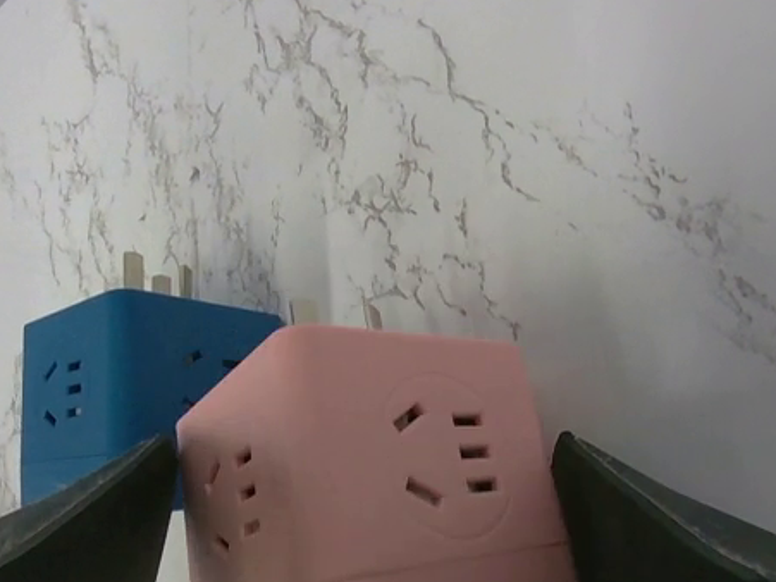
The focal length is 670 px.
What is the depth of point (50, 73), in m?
0.351
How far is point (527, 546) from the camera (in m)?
0.126
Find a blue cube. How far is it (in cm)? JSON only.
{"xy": [100, 386], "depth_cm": 17.3}
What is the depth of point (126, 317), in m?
0.175
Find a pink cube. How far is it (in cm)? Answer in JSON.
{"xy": [375, 496], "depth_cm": 11.3}
